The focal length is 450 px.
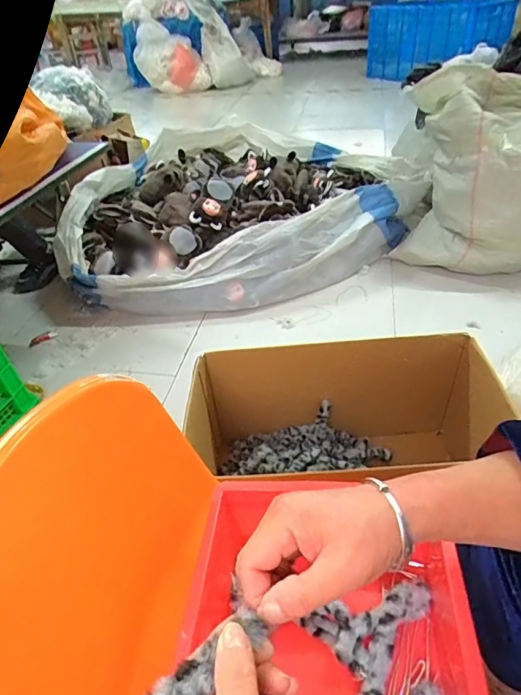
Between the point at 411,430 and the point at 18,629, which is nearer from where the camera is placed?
the point at 18,629

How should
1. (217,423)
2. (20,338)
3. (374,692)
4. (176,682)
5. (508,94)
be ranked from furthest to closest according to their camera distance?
(20,338), (508,94), (217,423), (374,692), (176,682)

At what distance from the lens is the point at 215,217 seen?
149.6 centimetres

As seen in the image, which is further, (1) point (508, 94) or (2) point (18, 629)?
(1) point (508, 94)

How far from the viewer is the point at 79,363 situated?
127.9 cm

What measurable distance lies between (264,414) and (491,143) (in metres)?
0.91

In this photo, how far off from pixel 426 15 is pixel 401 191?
107.9 centimetres

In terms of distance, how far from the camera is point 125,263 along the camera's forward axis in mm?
1409

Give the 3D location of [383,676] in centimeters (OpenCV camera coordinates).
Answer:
(11.2, 30.1, 41.2)

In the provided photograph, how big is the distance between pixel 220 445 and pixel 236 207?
2.939 ft

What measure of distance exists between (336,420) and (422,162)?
1.12 meters

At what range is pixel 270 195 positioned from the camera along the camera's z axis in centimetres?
155.1

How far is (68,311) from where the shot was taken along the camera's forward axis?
146.1cm

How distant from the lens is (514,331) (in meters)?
1.26

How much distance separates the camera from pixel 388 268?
148.4 cm

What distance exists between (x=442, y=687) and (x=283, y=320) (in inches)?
41.23

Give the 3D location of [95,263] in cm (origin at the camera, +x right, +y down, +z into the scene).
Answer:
(-51.7, -26.2, 141.4)

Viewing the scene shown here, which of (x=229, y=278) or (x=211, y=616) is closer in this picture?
(x=211, y=616)

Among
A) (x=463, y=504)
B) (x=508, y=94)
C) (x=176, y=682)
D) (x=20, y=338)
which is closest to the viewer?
(x=176, y=682)

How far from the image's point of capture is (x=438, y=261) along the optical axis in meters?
1.47

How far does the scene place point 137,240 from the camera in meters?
1.41

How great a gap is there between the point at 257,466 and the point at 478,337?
2.550 ft

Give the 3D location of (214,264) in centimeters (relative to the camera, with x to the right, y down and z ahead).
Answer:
(-13.7, -24.5, 133.2)
